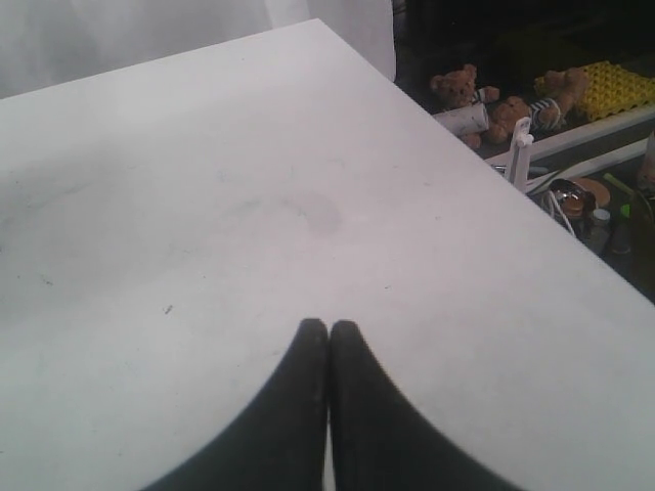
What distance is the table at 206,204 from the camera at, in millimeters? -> The camera is 417 mm from the table at 206,204.
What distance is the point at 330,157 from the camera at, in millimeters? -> The camera is 447 mm from the point at 330,157.
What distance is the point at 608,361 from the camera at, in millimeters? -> The camera is 266 mm from the point at 608,361.
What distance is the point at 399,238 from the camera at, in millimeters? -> The camera is 356 mm from the point at 399,238.
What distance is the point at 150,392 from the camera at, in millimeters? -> The camera is 287 mm from the point at 150,392.
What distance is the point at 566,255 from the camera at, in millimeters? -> The camera is 326 mm from the point at 566,255.
